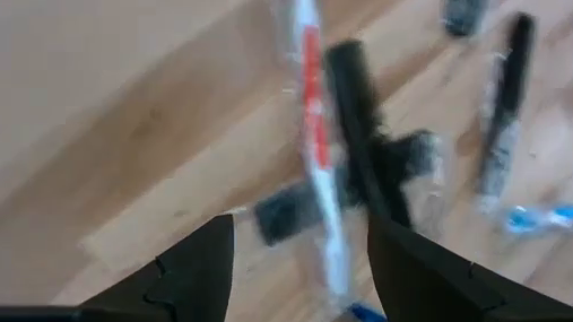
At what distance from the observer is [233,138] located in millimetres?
178

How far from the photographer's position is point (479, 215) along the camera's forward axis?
0.280 metres

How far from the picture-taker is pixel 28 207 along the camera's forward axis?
14.1 centimetres

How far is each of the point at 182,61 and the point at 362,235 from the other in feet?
0.474

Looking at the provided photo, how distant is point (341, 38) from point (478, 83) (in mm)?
116

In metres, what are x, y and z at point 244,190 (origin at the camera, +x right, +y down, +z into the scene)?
(-0.021, 0.015, 0.185)

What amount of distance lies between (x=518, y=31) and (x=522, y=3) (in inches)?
0.79

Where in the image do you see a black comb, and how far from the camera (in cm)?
(359,120), 20.6 cm

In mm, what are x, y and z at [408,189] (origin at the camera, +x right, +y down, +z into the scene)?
(78, 18, 238)

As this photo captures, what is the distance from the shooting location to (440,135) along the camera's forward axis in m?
0.245

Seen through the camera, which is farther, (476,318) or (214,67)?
(214,67)

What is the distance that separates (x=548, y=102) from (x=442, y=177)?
12.3 cm

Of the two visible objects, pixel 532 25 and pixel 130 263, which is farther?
pixel 532 25

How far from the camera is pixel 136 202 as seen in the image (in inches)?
6.33

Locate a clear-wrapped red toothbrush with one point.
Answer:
(314, 131)

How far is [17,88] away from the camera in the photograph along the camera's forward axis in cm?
13.3

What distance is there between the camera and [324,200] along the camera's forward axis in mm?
198

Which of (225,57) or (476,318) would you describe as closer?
(476,318)

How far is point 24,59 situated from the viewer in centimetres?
13.3
